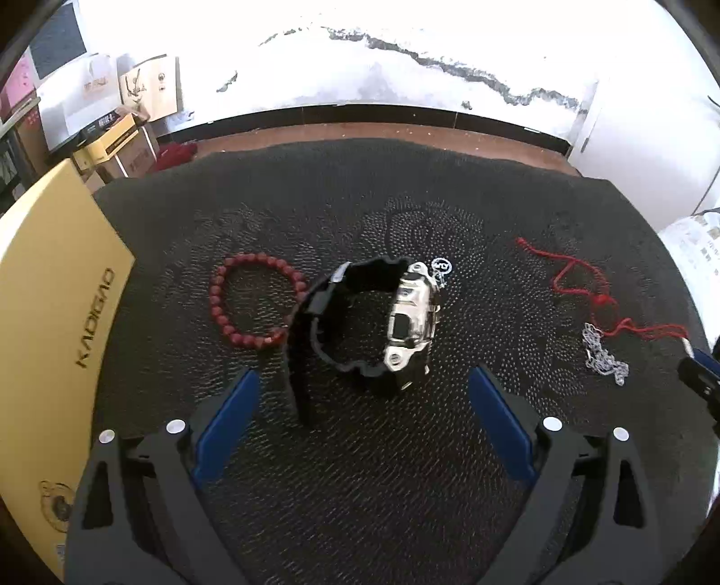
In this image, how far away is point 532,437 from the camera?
0.203 feet

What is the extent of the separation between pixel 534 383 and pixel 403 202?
158 mm

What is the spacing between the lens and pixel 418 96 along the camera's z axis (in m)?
1.100

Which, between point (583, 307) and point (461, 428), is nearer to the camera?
point (461, 428)

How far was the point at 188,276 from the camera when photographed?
164 millimetres

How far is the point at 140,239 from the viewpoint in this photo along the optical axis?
7.30 inches

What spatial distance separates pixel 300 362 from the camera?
13.5 cm

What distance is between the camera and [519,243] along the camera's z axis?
18.7 centimetres

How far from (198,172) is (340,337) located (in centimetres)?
23.9

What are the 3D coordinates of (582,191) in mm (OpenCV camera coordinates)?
(280, -128, 248)

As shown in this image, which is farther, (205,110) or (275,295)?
(205,110)

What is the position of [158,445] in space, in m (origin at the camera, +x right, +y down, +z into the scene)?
(-0.058, 0.044, 0.054)

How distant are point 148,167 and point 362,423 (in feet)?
4.887

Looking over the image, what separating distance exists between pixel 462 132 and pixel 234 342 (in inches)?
59.72

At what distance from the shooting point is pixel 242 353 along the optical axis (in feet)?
0.453

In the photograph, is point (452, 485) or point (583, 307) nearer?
point (452, 485)

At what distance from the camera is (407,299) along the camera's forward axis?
4.28 inches
